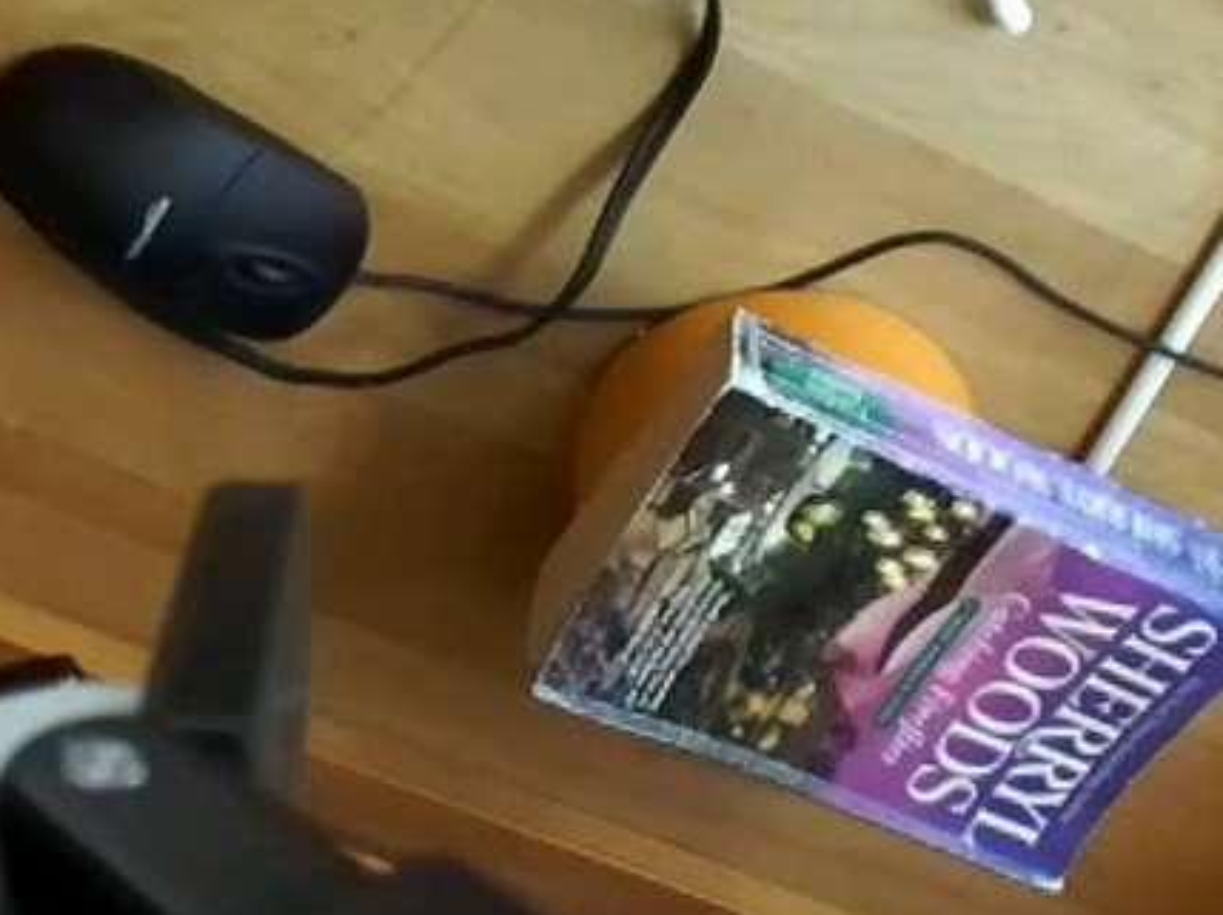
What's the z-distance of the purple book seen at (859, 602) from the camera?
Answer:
55 cm
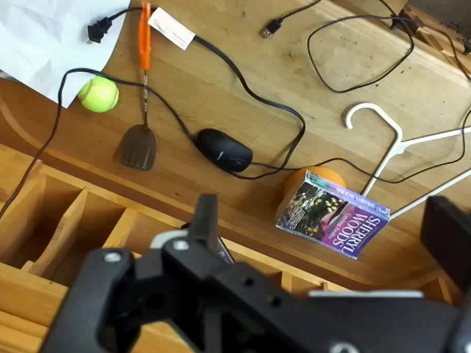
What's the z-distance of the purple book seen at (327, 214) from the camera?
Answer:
66 cm
